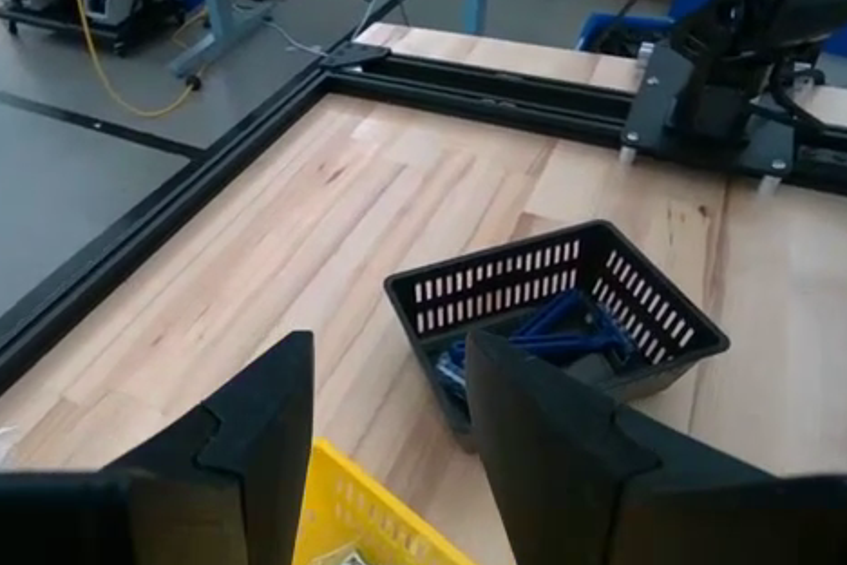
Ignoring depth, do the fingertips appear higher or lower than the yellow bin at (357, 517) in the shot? higher
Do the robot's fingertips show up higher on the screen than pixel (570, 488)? yes
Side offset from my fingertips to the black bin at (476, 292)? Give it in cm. 7.7 centimeters right
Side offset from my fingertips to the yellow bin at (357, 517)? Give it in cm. 0.2 centimeters left
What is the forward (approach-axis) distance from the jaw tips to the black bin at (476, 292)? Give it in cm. 25.1 centimeters
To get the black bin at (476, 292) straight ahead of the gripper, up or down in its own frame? down
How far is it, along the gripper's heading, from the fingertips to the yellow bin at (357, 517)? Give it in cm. 12.0 centimeters
